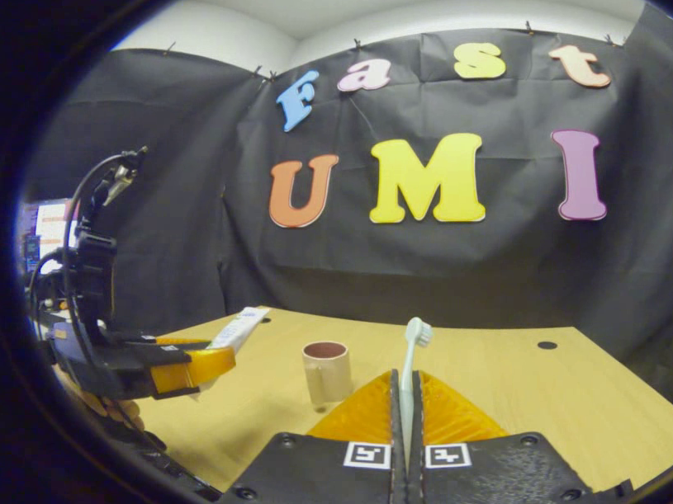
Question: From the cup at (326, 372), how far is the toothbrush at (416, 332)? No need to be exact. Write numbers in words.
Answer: Twenty-five centimetres

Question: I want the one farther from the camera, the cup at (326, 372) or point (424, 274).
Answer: Point (424, 274)

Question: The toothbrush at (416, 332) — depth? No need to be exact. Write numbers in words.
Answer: Sixteen centimetres

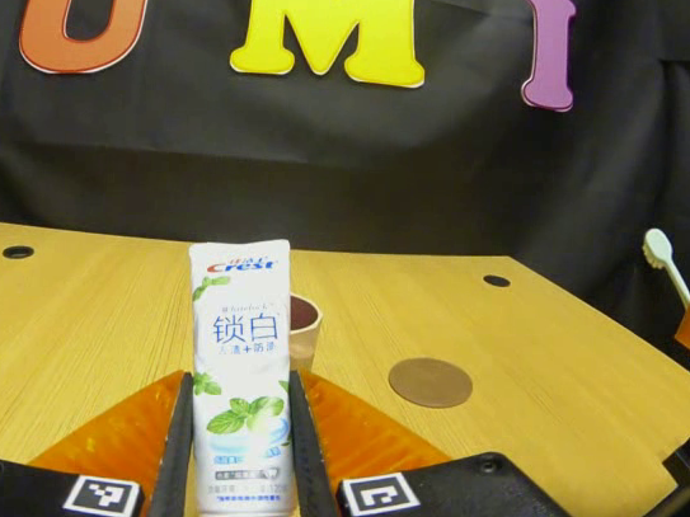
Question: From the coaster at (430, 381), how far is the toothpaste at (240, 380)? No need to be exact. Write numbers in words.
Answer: Thirty-two centimetres

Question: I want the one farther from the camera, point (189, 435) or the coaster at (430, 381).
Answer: The coaster at (430, 381)

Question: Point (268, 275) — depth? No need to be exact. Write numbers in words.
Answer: Thirteen centimetres

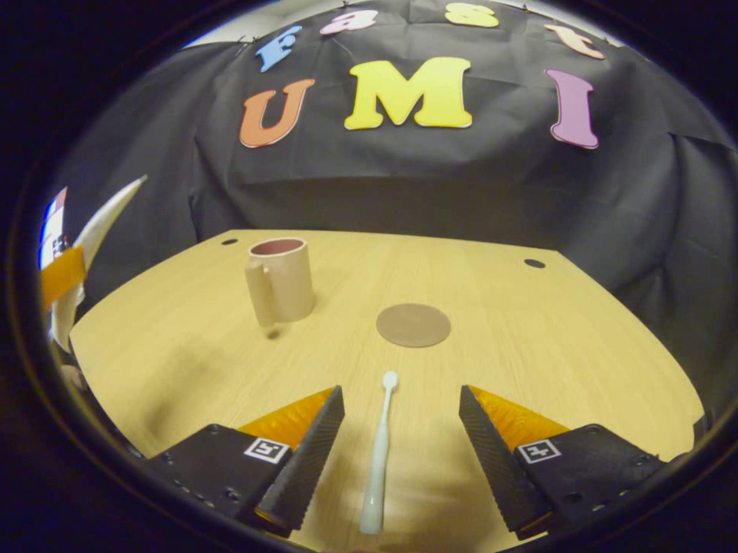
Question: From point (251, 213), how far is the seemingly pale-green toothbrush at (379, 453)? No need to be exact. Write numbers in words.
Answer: Ninety centimetres

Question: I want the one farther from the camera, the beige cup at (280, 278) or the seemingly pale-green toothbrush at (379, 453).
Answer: The beige cup

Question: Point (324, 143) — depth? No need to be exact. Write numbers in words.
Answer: Sixty-five centimetres

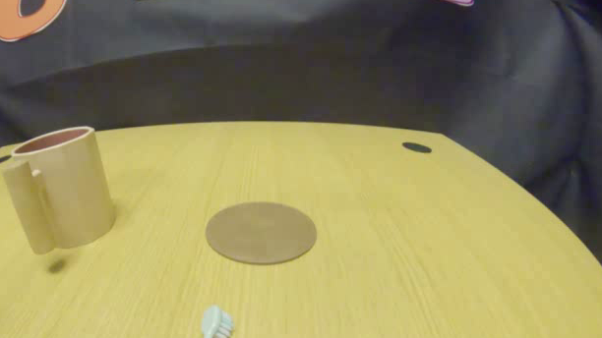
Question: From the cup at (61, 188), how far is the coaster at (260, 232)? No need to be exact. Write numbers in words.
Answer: Seventeen centimetres

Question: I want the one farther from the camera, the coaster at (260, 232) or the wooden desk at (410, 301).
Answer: The coaster

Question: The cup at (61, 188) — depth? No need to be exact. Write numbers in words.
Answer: Nineteen centimetres

